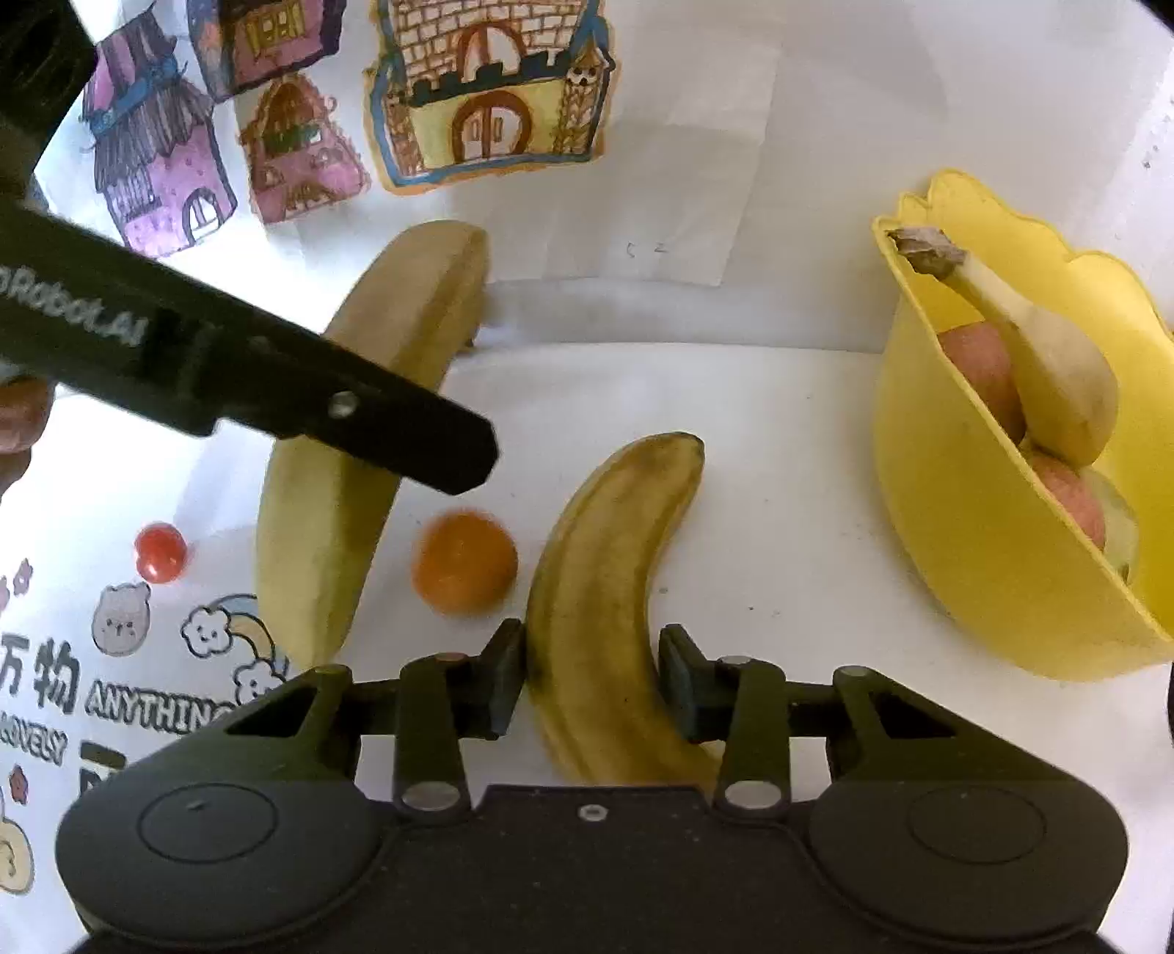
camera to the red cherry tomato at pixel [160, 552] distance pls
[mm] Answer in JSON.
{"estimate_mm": 162}
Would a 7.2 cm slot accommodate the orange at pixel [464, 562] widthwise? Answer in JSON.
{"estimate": true}
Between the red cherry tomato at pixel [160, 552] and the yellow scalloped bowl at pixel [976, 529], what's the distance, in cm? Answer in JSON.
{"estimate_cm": 27}
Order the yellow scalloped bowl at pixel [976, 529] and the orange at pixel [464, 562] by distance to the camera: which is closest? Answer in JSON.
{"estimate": "yellow scalloped bowl"}
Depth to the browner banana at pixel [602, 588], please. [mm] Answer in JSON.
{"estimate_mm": 131}
